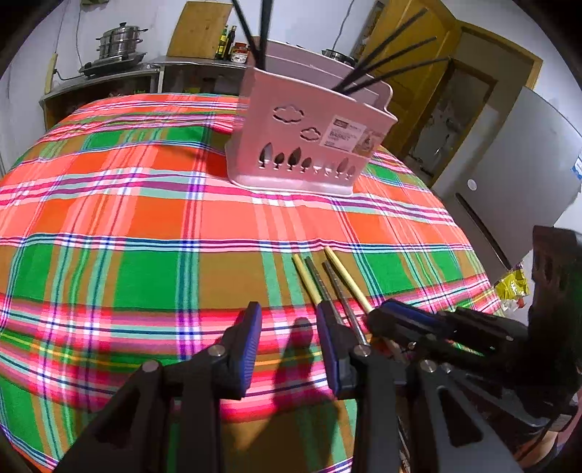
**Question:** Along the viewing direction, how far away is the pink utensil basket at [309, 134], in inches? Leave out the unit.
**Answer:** 7.0

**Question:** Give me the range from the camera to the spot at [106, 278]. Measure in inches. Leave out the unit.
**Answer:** 4.2

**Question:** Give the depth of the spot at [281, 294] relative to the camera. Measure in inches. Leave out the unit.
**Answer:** 5.7

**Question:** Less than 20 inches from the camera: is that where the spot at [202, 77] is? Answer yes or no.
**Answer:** no

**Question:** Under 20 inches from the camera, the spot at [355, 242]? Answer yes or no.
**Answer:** yes

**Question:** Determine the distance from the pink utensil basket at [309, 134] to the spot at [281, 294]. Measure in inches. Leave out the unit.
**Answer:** 5.3

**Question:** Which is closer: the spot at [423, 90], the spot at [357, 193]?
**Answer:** spot at [357, 193]

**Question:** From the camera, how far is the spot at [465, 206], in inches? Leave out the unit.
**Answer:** 32.5

